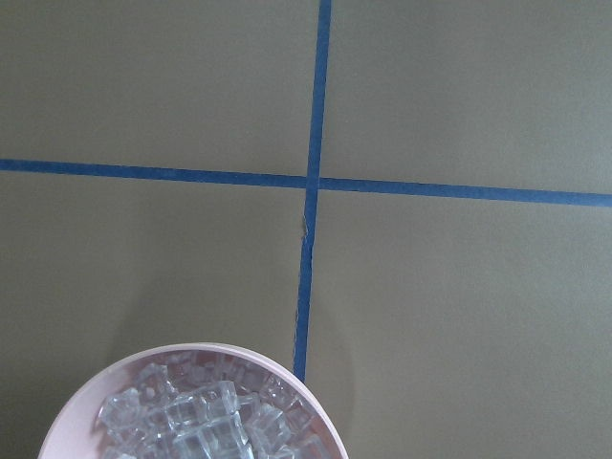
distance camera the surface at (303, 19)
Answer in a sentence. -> From where the picture was taken, the surface at (303, 19) is about 377 mm away.
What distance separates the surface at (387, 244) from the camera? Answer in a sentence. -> Looking through the camera, the surface at (387, 244) is about 368 mm away.
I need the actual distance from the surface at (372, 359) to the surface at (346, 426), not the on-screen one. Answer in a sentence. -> Taking depth into account, the surface at (372, 359) and the surface at (346, 426) are 59 mm apart.
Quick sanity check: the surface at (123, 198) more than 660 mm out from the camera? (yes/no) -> No
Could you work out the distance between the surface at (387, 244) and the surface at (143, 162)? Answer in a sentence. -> The real-world distance between the surface at (387, 244) and the surface at (143, 162) is approximately 219 mm.
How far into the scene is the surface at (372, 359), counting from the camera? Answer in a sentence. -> Looking through the camera, the surface at (372, 359) is about 366 mm away.
